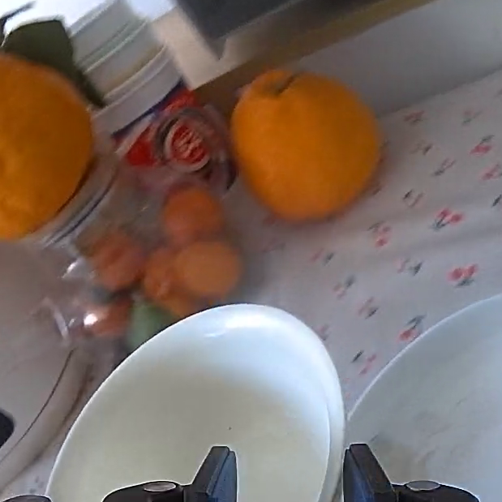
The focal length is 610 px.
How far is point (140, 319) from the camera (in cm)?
34.7
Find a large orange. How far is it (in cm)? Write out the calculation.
Location: (306, 141)
Endpoints: (244, 90), (359, 194)
Size in the image = √((359 - 244)² + (194 - 90)²) = 155 px
Physical size ≈ 9.5 cm
Depth = focal length × physical size / size in the image = 610 × 9.5 / 155 = 37.4 cm
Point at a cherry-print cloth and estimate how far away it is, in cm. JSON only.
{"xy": [368, 269], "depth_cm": 34.9}
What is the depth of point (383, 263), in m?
0.35
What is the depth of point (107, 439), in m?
0.19
